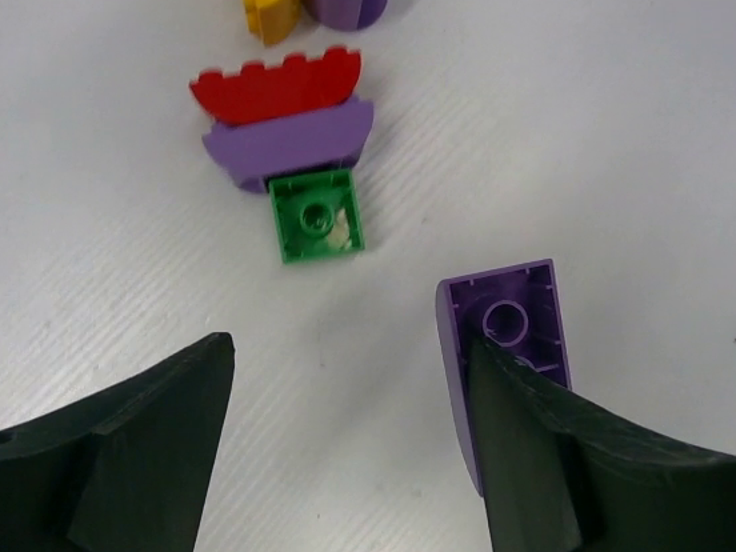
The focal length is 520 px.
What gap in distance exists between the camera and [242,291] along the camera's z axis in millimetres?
213

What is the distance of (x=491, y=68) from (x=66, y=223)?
7.43 inches

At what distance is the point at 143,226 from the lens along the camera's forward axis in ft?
0.686

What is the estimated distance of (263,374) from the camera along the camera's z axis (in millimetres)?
213

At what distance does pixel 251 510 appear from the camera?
21.1 centimetres

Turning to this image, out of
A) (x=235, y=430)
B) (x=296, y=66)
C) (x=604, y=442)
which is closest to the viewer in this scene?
(x=604, y=442)

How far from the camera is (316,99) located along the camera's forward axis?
0.190m

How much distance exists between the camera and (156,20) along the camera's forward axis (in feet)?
0.696

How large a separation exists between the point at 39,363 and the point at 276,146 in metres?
0.128

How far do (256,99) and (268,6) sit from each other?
3.5cm

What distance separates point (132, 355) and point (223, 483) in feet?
0.209

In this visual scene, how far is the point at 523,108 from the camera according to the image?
230 millimetres

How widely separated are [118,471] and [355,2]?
183 millimetres

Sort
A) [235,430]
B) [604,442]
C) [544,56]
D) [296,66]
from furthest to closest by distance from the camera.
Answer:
[544,56]
[235,430]
[296,66]
[604,442]

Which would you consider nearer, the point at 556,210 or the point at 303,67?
the point at 303,67

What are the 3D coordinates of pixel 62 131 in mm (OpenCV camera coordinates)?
(-122, -58, 207)

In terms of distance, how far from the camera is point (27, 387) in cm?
20.2

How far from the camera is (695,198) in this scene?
23.8 cm

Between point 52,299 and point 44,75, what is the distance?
0.089 meters

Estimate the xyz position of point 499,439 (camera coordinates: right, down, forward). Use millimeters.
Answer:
(28, 35, 112)

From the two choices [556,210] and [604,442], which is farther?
[556,210]

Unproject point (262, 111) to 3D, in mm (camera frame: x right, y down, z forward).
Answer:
(-38, -59, 186)
